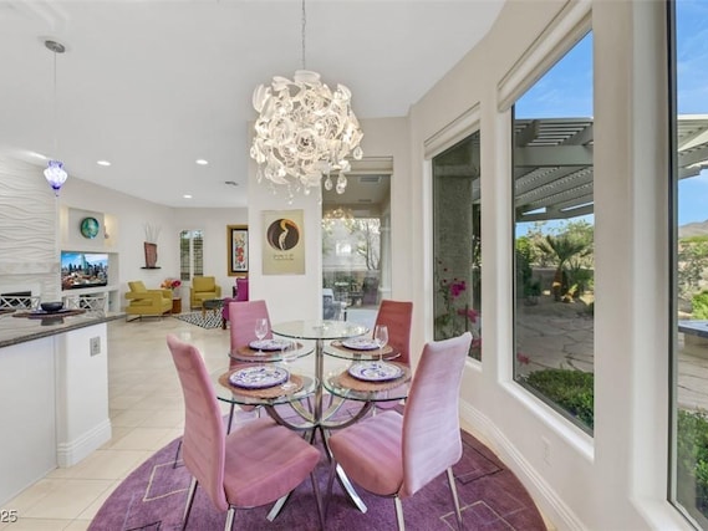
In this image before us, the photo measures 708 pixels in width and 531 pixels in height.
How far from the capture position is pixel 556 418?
1.92 m

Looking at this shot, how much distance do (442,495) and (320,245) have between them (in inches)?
110

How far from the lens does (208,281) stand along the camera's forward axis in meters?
9.54

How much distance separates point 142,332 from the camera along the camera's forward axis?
6673 mm

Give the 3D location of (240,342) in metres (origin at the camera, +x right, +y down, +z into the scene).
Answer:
(-0.94, 0.64, 2.73)

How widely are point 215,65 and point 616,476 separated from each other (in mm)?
3710

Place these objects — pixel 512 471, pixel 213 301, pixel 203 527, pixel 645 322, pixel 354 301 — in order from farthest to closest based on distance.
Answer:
pixel 213 301, pixel 354 301, pixel 512 471, pixel 203 527, pixel 645 322

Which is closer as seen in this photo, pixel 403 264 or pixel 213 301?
pixel 403 264

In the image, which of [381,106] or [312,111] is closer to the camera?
[312,111]

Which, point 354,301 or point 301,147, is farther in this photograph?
point 354,301

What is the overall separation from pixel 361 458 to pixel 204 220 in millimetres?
9907

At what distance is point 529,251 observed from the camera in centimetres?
236

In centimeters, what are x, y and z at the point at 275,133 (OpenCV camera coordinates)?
(-54, -90, 228)

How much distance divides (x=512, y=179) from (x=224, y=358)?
425cm

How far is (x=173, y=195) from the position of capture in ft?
27.1

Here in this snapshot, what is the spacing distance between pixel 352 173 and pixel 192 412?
326 centimetres

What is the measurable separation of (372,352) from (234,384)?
3.17ft

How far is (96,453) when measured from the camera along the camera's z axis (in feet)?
7.82

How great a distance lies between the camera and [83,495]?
1.95m

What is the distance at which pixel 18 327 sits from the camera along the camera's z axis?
215 centimetres

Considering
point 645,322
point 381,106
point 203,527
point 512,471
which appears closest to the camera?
point 645,322

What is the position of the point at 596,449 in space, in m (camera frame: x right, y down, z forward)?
(1.08, 0.82, 1.53)

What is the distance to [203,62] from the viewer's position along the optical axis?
2.79m
